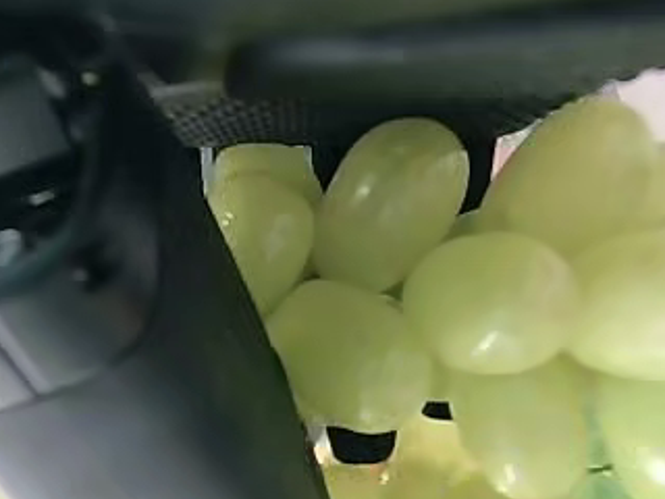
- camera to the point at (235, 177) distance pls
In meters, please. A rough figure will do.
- Somewhere near 0.10 m.
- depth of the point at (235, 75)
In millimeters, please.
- Roughly 71 mm from the viewpoint.
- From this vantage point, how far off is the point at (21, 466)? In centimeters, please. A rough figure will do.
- 6 cm or so.
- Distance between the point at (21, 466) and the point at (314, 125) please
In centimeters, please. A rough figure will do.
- Around 6 cm.
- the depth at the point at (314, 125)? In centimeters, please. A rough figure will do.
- 10 cm, roughly.
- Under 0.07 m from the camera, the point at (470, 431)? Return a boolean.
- False
